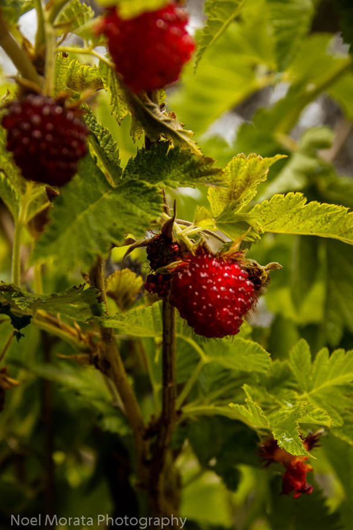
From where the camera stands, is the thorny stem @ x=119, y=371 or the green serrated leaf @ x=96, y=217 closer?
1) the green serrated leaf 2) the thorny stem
1)
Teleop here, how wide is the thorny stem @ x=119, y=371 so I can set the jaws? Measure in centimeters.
0.5 centimeters
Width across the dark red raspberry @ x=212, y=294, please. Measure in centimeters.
2.0 centimeters
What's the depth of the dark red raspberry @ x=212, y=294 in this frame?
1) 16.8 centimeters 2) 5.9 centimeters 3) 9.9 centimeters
1)
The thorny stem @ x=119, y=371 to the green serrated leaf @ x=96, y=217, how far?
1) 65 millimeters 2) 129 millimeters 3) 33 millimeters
1)
